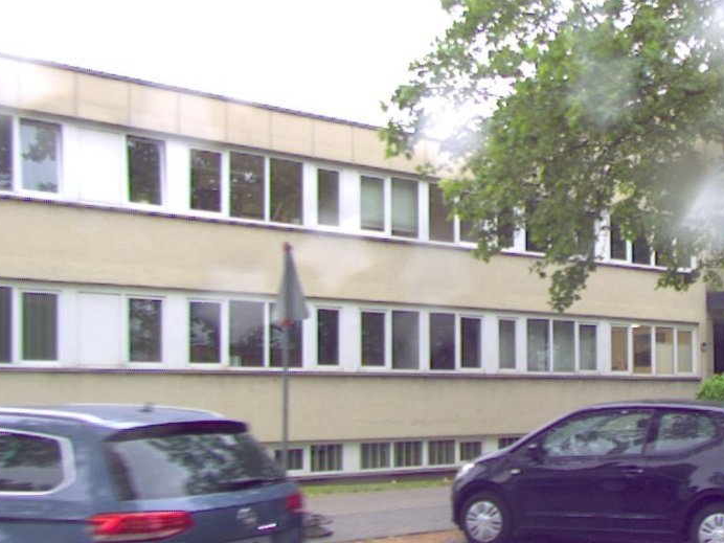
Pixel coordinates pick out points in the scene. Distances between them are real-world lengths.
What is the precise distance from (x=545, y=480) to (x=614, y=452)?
0.74 metres

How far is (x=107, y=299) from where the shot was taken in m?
19.4

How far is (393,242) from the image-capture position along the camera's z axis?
22588 millimetres

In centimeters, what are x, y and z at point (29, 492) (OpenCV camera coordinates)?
(-169, 111, 561)

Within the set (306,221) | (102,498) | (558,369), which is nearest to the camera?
(102,498)

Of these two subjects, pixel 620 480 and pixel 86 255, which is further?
pixel 86 255

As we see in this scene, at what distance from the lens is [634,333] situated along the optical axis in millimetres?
29799

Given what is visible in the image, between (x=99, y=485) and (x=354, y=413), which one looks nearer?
(x=99, y=485)

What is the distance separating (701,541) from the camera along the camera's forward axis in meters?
8.90

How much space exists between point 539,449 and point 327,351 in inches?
672

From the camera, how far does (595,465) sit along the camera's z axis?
9.54 meters

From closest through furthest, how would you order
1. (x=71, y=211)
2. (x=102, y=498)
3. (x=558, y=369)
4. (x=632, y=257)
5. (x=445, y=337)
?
(x=102, y=498) < (x=71, y=211) < (x=558, y=369) < (x=632, y=257) < (x=445, y=337)

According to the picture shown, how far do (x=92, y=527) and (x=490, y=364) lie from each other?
18.9m

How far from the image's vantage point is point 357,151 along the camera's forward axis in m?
22.3

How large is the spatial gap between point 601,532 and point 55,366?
11942 mm

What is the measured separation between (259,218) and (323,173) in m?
2.29

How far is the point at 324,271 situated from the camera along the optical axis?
852 inches

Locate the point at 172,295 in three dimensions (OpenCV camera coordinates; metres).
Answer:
(-3.42, 0.46, 19.99)

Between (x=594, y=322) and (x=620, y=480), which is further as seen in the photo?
(x=594, y=322)

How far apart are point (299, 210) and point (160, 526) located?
54.4 ft

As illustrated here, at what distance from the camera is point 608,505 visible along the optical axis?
9373 millimetres

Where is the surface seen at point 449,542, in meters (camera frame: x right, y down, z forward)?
(0.87, 2.61, 10.21)

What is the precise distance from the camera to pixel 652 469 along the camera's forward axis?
925cm
